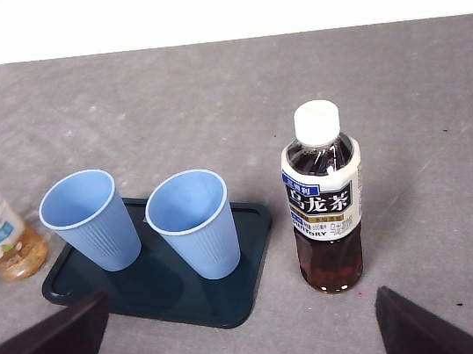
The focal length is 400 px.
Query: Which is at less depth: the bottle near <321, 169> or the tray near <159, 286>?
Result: The bottle
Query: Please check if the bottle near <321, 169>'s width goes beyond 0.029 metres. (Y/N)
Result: Y
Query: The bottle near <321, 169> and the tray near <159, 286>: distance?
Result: 25.6 centimetres
